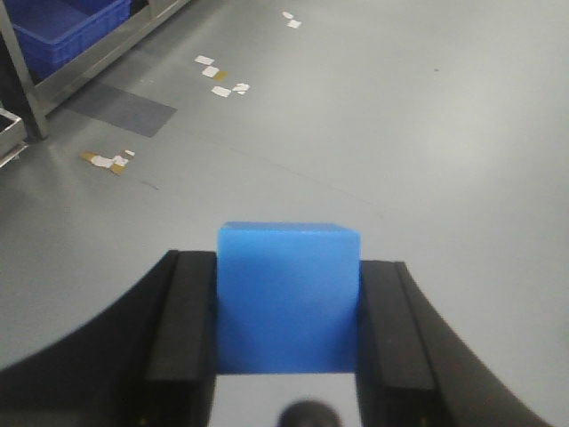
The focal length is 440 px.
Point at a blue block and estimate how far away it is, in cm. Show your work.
Position in the image: (289, 276)
Opposite edges: (218, 297), (357, 299)
Size in the image = √((357 - 218)² + (299 - 297)²) = 139 px
True size ≈ 3.7 cm
Depth = focal length · true size / size in the image = 440 · 3.7 / 139 = 11.7 cm
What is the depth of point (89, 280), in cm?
109.7
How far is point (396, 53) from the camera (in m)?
1.910
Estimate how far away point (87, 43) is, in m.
1.449
